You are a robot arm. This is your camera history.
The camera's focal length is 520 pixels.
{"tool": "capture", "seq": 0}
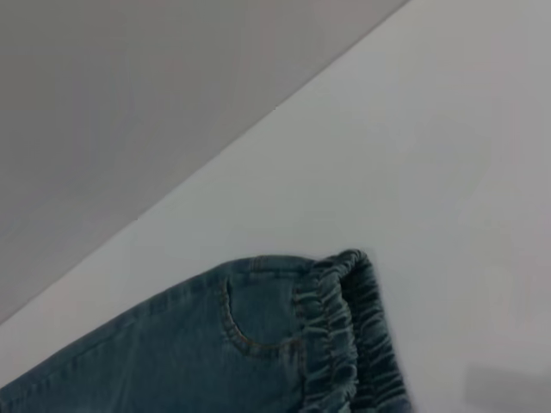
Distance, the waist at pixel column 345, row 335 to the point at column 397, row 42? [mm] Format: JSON {"value_mm": 251}
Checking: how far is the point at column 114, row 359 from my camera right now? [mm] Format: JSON {"value_mm": 510}
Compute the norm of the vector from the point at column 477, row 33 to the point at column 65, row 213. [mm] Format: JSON {"value_mm": 437}
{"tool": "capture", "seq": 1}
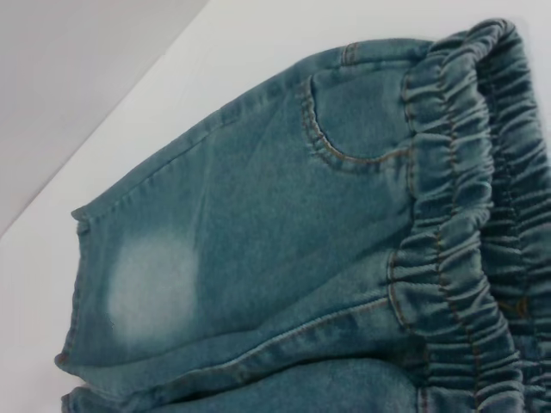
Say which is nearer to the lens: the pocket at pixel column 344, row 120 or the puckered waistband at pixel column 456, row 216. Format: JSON {"value": "puckered waistband"}
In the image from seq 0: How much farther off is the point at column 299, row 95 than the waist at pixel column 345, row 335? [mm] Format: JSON {"value_mm": 160}
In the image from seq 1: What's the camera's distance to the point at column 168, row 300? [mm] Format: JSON {"value_mm": 455}
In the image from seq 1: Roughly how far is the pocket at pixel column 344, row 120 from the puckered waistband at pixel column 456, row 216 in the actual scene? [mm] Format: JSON {"value_mm": 107}
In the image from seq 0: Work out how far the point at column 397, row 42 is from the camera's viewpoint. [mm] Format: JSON {"value_mm": 440}
